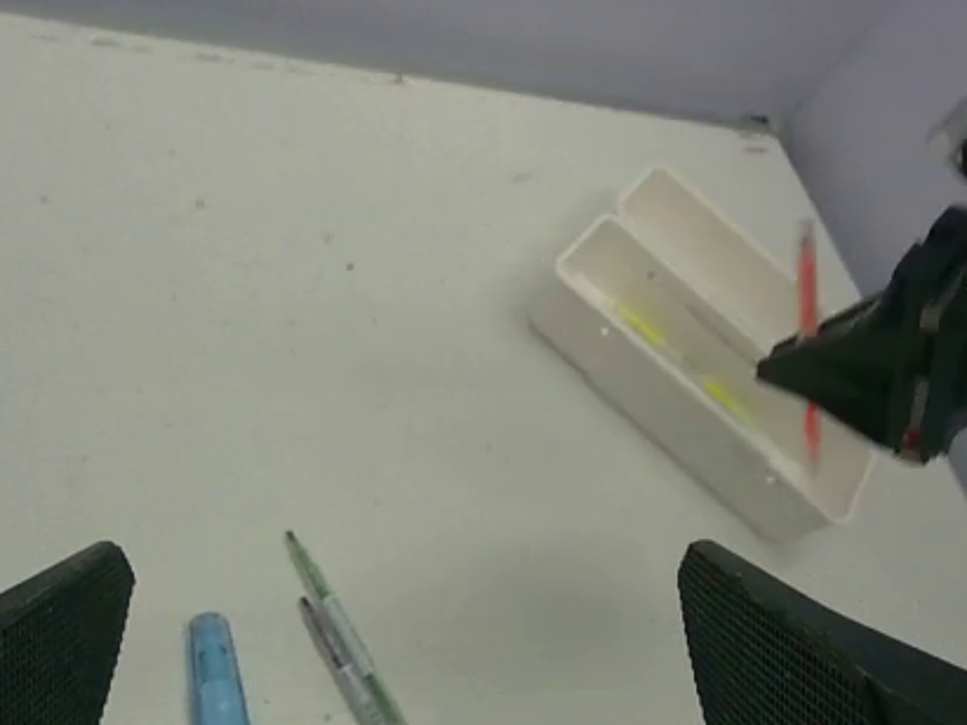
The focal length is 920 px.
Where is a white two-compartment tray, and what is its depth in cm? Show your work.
Pixel: (662, 302)
Endpoints: (584, 235), (862, 484)
Size in pixels = √((862 − 584)² + (484 − 235)²) = 373 px
True size ≈ 27.6 cm
Depth = focal length × true size / size in pixels = 920 × 27.6 / 373 = 68.1 cm
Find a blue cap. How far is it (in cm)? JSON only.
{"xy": [219, 707], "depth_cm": 45.1}
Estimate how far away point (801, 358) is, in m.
0.454
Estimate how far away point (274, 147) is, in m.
0.668
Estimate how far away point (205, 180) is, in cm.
62.8
